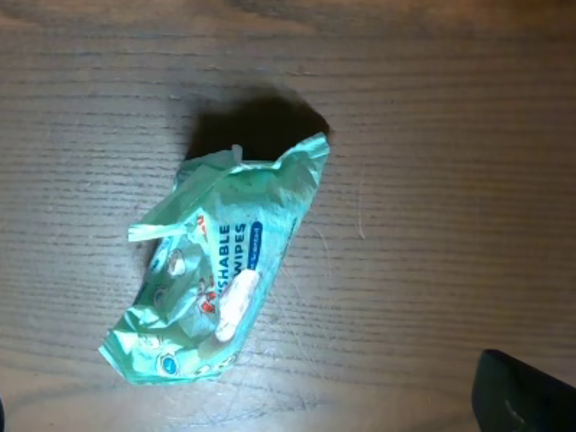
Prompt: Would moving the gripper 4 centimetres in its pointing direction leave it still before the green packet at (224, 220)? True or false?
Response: True.

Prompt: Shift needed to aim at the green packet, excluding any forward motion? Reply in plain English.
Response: Move 0.0 centimetres to the right and 1.0 centimetres up to align with the green packet.

